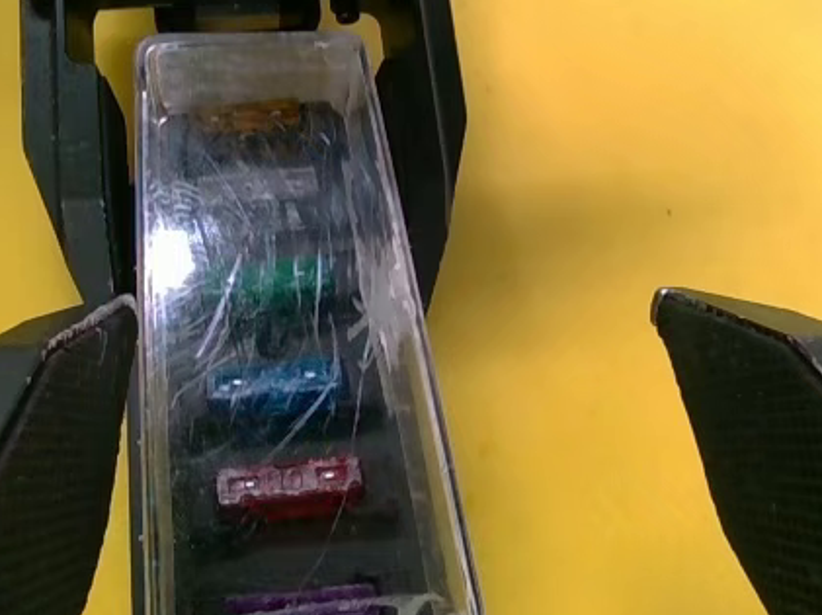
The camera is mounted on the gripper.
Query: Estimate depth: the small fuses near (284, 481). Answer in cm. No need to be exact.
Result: approximately 11 cm
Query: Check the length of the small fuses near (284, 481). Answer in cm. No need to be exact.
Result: approximately 2 cm
